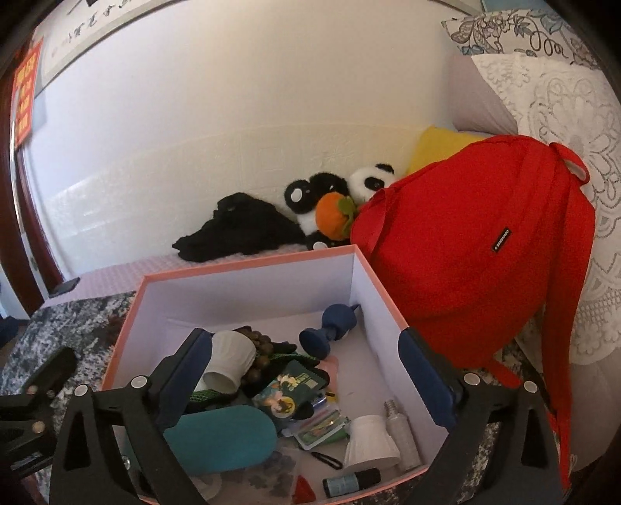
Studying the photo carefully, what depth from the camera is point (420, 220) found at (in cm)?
30.9

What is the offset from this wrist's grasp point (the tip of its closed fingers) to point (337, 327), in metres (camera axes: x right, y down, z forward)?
(0.046, 0.058, 0.207)

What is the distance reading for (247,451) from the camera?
0.569 ft

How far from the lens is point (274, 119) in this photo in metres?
0.561

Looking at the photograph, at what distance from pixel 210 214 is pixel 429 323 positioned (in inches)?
25.34

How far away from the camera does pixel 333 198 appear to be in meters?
0.495

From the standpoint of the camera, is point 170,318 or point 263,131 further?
point 263,131

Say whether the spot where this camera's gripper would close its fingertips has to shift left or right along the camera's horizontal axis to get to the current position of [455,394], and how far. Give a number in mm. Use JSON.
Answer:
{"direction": "right", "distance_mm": 50}

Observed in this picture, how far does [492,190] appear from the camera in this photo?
24.2 centimetres

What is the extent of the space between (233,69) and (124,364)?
0.691 metres

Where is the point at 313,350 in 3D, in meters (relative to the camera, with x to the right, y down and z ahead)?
(0.012, 0.124, 0.319)

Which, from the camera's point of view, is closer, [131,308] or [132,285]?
[131,308]

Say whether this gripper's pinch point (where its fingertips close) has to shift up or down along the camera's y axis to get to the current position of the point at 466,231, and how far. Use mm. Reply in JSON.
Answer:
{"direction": "up", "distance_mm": 77}

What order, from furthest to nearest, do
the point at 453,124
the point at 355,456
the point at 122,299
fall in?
1. the point at 453,124
2. the point at 122,299
3. the point at 355,456

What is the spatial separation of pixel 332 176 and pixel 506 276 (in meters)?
0.443

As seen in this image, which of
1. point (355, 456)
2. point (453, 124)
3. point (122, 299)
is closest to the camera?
point (355, 456)

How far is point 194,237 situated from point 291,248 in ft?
0.960

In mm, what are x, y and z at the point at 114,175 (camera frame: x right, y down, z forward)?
(-619, -282, 559)

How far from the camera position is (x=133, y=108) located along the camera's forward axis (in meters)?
0.464

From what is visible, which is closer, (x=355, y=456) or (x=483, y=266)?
(x=355, y=456)

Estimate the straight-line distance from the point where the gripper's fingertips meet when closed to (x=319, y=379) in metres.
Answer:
0.152

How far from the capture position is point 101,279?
55.1 cm

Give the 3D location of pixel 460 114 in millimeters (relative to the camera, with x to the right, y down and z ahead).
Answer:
(462, -438, 500)

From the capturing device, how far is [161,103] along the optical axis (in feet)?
1.573

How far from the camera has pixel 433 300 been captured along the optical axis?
0.291m

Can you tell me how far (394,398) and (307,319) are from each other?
0.192 metres

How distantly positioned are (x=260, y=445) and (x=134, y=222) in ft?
2.541
